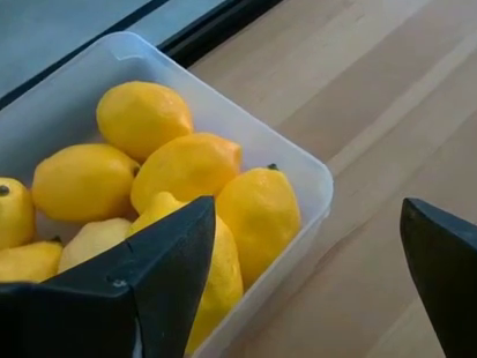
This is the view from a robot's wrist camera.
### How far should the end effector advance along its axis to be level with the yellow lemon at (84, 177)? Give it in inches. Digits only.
3.9

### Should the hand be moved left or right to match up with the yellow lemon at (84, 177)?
left

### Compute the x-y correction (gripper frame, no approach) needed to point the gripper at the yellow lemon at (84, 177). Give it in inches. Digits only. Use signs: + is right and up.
(-4.6, -1.2)

